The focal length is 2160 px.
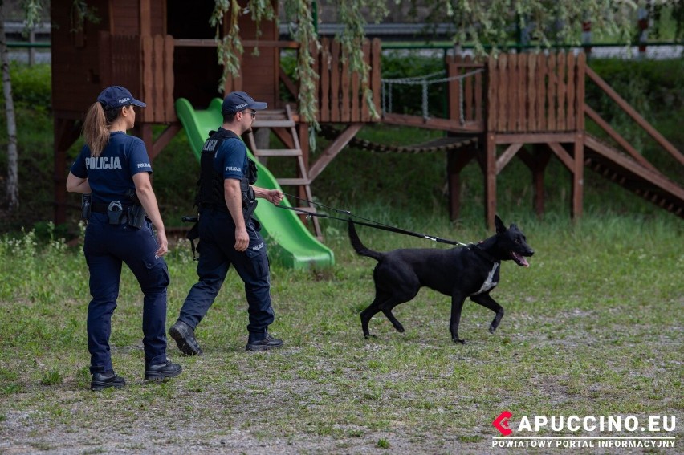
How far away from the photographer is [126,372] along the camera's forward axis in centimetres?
1437

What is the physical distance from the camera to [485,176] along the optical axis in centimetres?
3059

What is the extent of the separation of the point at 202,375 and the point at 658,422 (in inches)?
134

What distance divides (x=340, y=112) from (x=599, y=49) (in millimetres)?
23439

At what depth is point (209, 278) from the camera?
50.7 feet

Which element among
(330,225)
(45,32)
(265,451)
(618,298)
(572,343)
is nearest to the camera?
(265,451)

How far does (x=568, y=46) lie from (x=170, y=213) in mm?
7795

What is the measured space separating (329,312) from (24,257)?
230 inches

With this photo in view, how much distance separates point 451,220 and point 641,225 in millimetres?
2918

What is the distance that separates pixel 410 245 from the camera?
87.9 feet

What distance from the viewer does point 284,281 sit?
21984 millimetres

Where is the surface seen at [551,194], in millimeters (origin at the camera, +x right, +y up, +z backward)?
(3676, 576, -37844)

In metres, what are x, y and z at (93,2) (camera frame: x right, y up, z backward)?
(-3.30, 2.99, -28.70)

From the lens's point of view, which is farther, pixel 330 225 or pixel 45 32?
pixel 45 32

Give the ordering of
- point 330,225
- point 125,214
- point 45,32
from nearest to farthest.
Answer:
1. point 125,214
2. point 330,225
3. point 45,32

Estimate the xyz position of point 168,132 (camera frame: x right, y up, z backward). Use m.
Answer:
(-2.16, 1.19, -26.84)

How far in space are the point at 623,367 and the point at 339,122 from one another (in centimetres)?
1358

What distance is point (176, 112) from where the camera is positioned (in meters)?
26.6

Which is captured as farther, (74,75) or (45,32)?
(45,32)

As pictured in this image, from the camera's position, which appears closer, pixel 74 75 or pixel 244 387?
pixel 244 387

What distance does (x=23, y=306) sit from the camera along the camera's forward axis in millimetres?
19109

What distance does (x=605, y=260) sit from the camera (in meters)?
25.3

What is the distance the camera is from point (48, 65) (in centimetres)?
4253
